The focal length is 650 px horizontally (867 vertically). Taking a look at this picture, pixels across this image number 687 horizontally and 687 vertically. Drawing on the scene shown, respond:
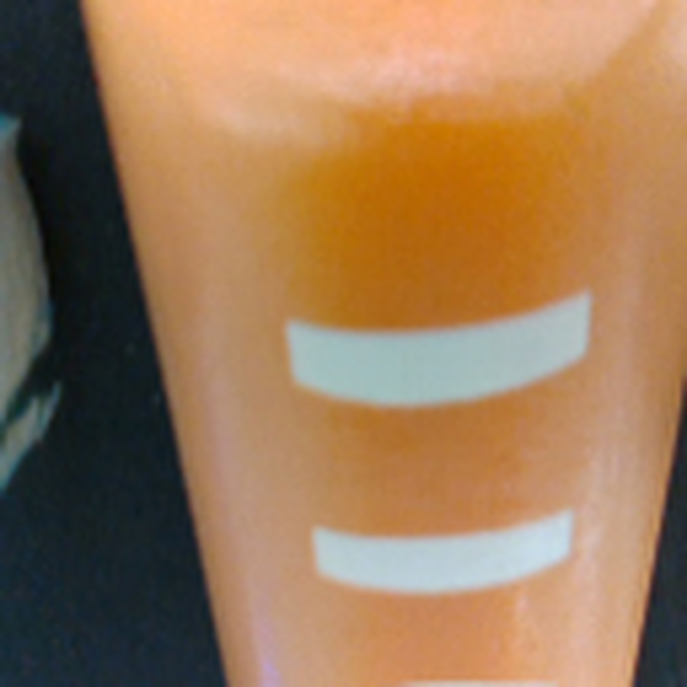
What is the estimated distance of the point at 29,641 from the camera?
82mm

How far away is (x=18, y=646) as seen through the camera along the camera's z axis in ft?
0.269

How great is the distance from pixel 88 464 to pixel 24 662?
27 mm

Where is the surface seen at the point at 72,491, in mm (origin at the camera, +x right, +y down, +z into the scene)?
(-29, 12, 72)

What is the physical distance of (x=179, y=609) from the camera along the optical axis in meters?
0.081

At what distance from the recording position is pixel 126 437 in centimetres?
7.0

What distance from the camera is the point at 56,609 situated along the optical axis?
0.261 ft

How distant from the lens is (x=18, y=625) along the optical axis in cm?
8.0

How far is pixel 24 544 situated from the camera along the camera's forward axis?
0.075 metres

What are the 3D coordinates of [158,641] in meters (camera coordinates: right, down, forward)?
(-0.023, 0.028, 0.083)

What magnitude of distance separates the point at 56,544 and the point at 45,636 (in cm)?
1.2

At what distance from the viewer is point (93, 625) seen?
0.081 metres

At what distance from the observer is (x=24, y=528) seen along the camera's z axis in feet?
0.242

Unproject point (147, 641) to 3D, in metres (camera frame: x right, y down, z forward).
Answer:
(-0.025, 0.028, 0.083)
